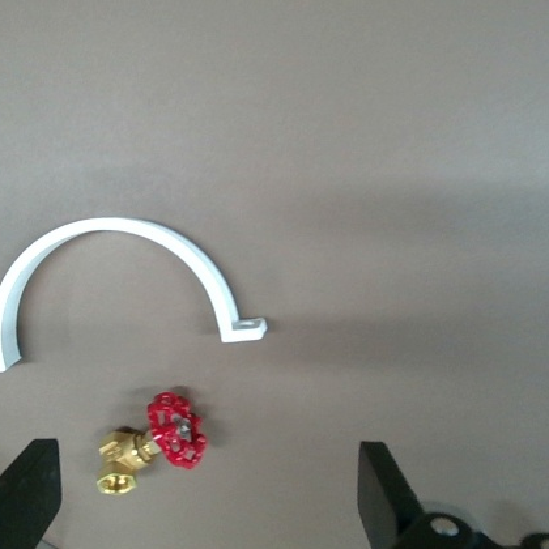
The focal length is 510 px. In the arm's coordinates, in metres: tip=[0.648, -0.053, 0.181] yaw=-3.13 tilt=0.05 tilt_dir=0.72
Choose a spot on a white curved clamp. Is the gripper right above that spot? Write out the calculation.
White curved clamp: at (118, 225)
Spot straight below the gripper: (235, 342)
Gap right in the picture ≈ -0.073 m
Gap up in the picture ≈ 0.077 m
Picture right, in the arm's axes = (cos(yaw), sin(yaw)) = (cos(-3.13), sin(-3.13)) = (-1.000, -0.012)
Picture up, in the arm's axes = (-sin(yaw), cos(yaw)) = (0.012, -1.000)
Move = gap right * picture right + gap up * picture up = -0.073 * (-1.000, -0.012) + 0.077 * (0.012, -1.000) = (0.074, -0.076) m
Target = tip + move = (0.648, -0.053) + (0.074, -0.076) = (0.722, -0.129) m
Length of the move = sqrt(0.074^2 + (-0.076)^2) = 0.106 m
Lined up (within 0.02 m)? 0.106 >= 0.02, so no
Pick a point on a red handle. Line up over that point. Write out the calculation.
Red handle: at (170, 416)
Spot straight below the gripper: (235, 342)
Gap right in the picture ≈ -0.043 m
Gap up in the picture ≈ -0.046 m
Picture right, in the arm's axes = (cos(yaw), sin(yaw)) = (cos(-3.13), sin(-3.13)) = (-1.000, -0.012)
Picture up, in the arm's axes = (-sin(yaw), cos(yaw)) = (0.012, -1.000)
Move = gap right * picture right + gap up * picture up = -0.043 * (-1.000, -0.012) + (-0.046) * (0.012, -1.000) = (0.042, 0.047) m
Target = tip + move = (0.648, -0.053) + (0.042, 0.047) = (0.690, -0.006) m
Length of the move = sqrt(0.042^2 + 0.047^2) = 0.063 m
Lined up before the move (within 0.02 m)? 0.063 >= 0.02, so no
